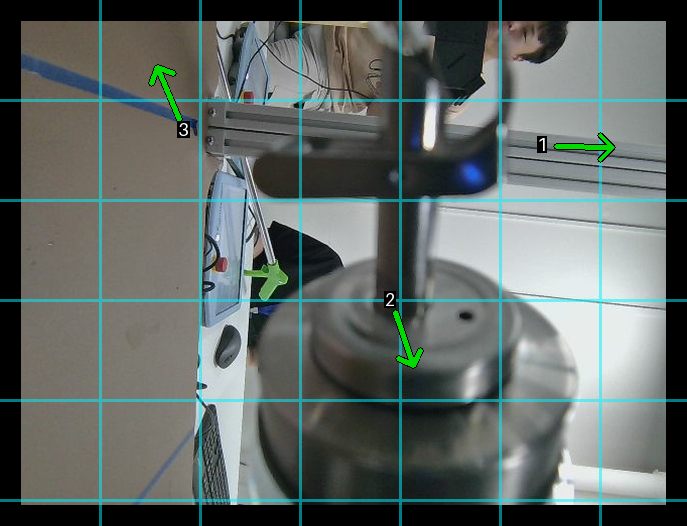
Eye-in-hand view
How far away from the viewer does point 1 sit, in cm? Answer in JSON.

{"estimate_cm": 53.4}

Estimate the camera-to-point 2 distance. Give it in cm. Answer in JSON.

{"estimate_cm": 11.7}

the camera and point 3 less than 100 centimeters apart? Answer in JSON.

{"estimate": true}

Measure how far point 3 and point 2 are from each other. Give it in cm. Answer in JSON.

{"estimate_cm": 42.0}

